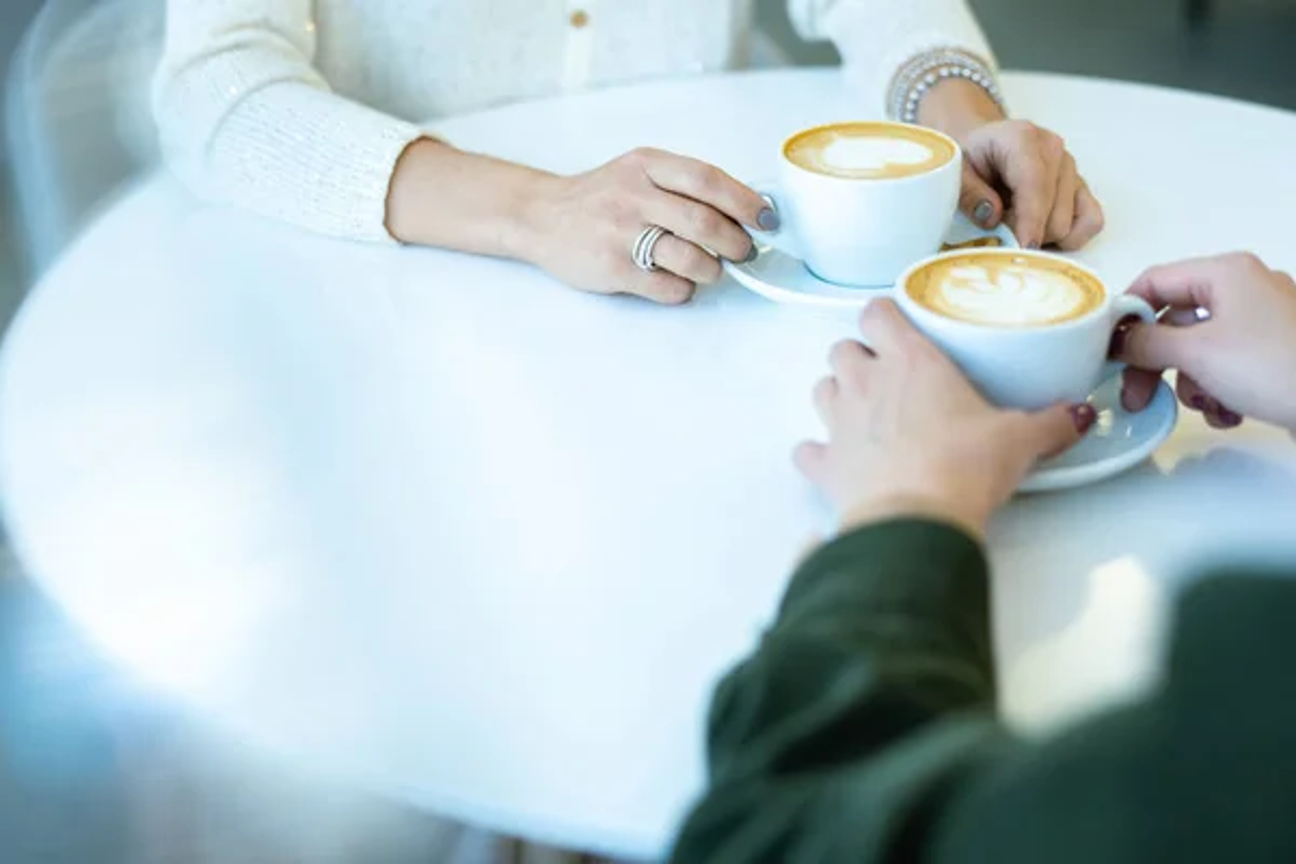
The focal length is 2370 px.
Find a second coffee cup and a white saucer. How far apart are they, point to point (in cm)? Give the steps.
Second coffee cup: at (865, 199), depth ≈ 120.8 cm
White saucer: at (819, 292), depth ≈ 124.5 cm
Offset across the image ≈ 5.0 cm
Depth offset = 124.5 - 120.8 = 3.7 cm
Total distance = √(offset across the image² + depth offset²) = √(5.0² + 3.7²) = 6.2 cm
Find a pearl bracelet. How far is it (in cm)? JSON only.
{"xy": [936, 74], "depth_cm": 153.3}
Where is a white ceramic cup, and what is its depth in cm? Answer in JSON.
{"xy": [1029, 346], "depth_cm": 104.7}
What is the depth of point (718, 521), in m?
1.055
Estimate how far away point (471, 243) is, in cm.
132.6
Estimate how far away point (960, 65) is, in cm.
153.9
